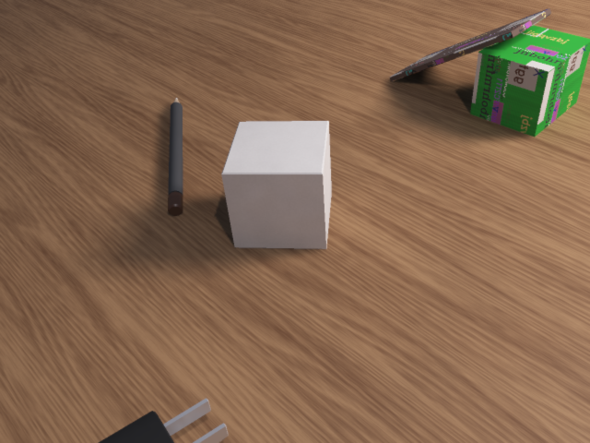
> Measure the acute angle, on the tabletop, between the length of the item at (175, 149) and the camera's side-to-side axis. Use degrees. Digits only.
81
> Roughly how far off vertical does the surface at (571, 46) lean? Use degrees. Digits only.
90
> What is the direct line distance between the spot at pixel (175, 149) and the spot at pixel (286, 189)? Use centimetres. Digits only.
12.1
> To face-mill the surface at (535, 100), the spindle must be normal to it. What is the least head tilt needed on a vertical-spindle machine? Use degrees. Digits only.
90
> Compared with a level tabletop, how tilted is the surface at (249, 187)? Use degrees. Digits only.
90
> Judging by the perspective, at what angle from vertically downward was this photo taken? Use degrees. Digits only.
50
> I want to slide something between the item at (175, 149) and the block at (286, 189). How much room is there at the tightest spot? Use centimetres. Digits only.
3.4
